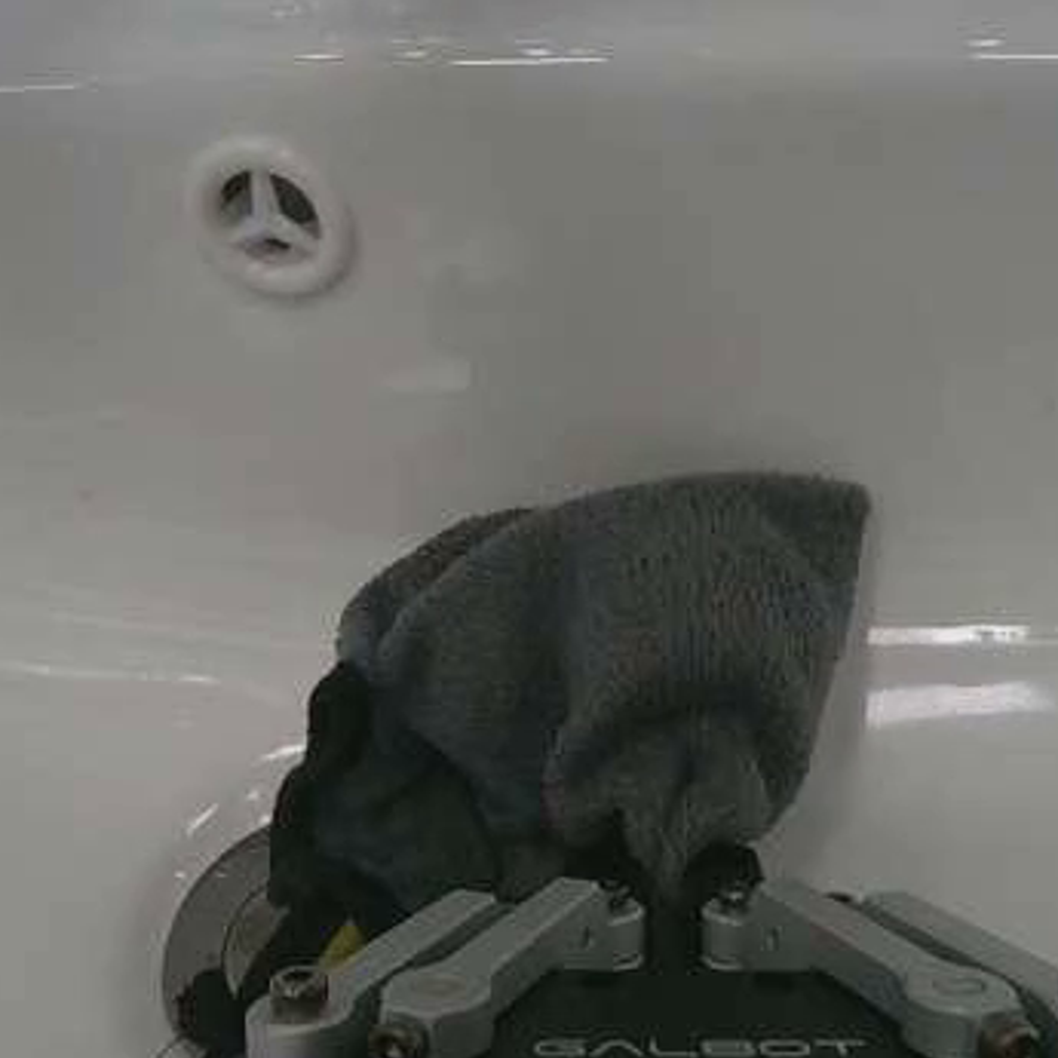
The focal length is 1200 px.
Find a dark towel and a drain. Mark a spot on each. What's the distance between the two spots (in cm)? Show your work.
Dark towel: at (679, 706), depth ≈ 17.7 cm
Drain: at (277, 228), depth ≈ 19.3 cm
Gap across the image ≈ 10.0 cm
Depth gap = 19.3 - 17.7 = 1.6 cm
Distance = √(gap across the image² + depth gap²) = √(10.0² + 1.6²) = 10.1 cm
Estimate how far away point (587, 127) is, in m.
0.176
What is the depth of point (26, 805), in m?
0.255
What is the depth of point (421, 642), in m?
0.188
